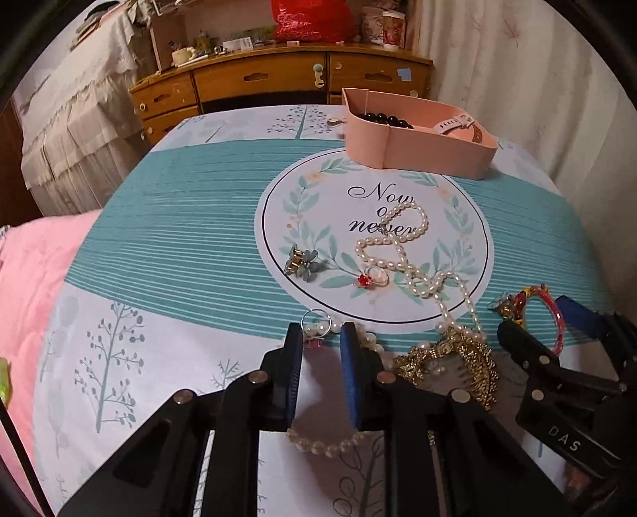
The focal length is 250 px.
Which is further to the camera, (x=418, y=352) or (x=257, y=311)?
(x=257, y=311)

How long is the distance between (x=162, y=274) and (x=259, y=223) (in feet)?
0.28

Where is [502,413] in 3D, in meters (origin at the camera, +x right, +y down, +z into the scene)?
(0.116, 0.090, 0.100)

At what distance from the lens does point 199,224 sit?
18.7cm

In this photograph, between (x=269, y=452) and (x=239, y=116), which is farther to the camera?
(x=239, y=116)

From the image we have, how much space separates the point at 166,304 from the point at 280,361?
110 mm

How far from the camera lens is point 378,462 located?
0.10 m

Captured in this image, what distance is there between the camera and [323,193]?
0.662 feet

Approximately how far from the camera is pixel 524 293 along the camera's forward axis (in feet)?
0.45

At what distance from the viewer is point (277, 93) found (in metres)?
0.68

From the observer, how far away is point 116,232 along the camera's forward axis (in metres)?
0.19

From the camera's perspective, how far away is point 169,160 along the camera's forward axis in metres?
0.26

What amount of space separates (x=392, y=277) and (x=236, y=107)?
90.7 cm

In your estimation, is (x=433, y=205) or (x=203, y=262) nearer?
(x=203, y=262)

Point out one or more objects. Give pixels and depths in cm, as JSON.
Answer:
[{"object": "white leaf-wreathed medallion", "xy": [318, 222], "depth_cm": 18.3}]

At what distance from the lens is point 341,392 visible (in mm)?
118

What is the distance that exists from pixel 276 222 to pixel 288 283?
5.5cm

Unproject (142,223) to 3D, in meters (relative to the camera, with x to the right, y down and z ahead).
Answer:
(-0.172, -0.046, 0.194)
